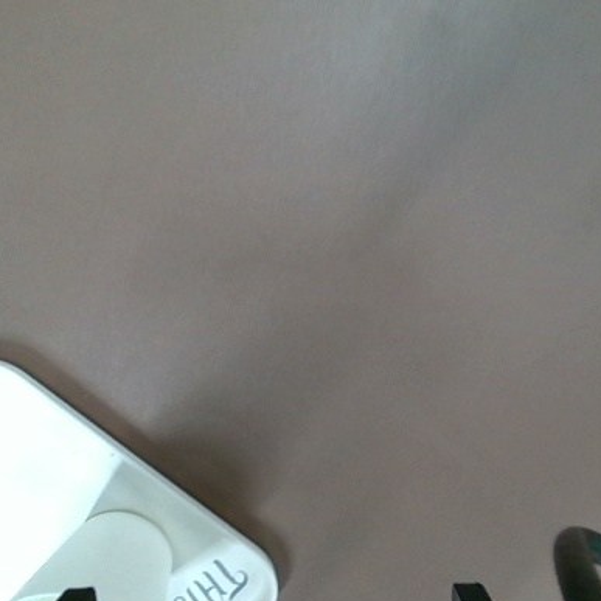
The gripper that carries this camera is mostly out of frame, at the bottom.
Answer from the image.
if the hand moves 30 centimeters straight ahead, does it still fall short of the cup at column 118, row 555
No.
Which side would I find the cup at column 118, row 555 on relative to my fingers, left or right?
Left.
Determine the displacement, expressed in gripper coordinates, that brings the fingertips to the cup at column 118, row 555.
Left 8.5 centimeters, down 4.5 centimeters and forward 12.9 centimeters.
